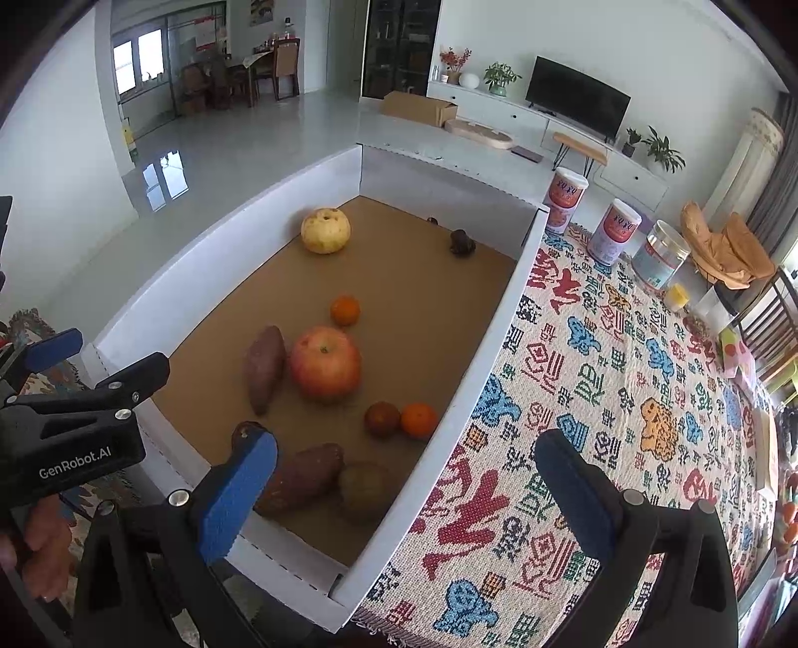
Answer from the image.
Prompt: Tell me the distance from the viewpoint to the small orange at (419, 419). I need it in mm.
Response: About 256 mm.

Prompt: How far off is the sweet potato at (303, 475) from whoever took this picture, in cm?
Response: Depth: 20.9 cm.

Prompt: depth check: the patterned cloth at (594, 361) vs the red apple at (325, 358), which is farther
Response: Probably the patterned cloth.

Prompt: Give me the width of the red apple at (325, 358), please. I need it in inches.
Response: My estimate is 2.4 in.

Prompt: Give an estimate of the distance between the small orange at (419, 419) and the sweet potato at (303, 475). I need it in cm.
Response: 10.7 cm

